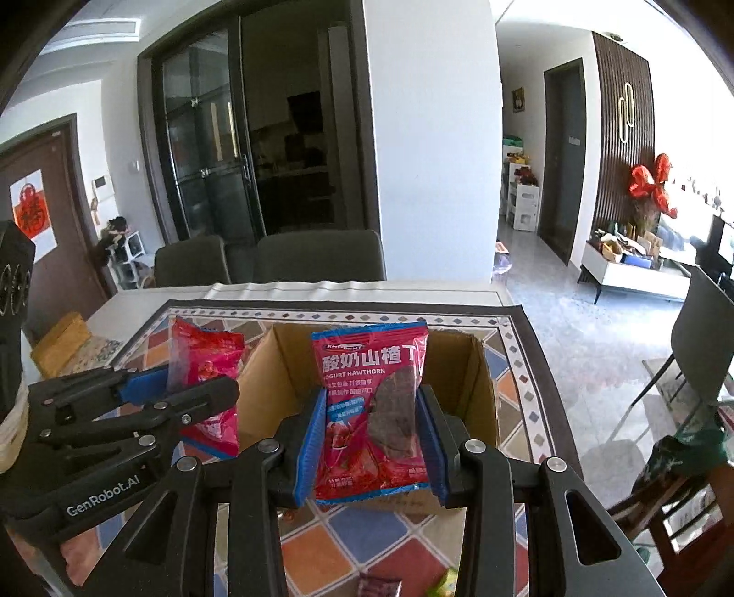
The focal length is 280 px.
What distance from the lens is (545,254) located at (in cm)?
249.9

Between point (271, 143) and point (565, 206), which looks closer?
point (565, 206)

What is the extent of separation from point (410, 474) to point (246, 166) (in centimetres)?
169.0

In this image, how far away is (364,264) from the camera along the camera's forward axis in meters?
0.71

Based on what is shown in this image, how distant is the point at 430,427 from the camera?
89mm

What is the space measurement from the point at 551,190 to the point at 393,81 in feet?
8.76

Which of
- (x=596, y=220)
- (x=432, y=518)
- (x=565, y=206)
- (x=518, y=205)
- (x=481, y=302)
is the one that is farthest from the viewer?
(x=518, y=205)

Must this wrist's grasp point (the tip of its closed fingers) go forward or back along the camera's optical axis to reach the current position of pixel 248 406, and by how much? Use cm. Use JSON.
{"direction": "forward", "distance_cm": 12.6}

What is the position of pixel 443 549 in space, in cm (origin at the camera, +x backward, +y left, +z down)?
(-21.8, -7.7, 24.7)

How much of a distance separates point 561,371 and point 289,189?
3.36 m

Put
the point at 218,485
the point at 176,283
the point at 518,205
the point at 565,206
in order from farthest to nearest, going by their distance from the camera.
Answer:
the point at 518,205 → the point at 565,206 → the point at 176,283 → the point at 218,485

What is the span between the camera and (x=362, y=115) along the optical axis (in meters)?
1.04

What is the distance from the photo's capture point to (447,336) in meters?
0.28

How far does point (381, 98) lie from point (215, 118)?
1.01 m

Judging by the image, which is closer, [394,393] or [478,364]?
[394,393]

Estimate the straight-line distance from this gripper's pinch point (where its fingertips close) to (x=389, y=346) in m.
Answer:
0.03

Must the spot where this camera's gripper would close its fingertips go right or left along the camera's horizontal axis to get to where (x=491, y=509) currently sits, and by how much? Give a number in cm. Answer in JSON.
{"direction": "right", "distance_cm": 2.7}

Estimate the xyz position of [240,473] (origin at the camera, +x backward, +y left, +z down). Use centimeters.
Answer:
(-6.2, 3.5, 4.2)

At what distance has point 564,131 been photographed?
2107 millimetres

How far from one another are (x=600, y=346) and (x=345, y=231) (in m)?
1.75

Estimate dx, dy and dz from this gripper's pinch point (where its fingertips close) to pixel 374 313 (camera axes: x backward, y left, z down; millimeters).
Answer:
(-454, -7, -43)

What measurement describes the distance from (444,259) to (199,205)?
1.61 metres

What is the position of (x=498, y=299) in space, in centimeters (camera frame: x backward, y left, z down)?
(-59.4, -28.8, -3.9)

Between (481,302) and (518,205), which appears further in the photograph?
(518,205)

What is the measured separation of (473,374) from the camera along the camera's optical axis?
0.910 ft

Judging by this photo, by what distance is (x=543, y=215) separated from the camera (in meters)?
2.78

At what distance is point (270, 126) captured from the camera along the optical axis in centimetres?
281.2
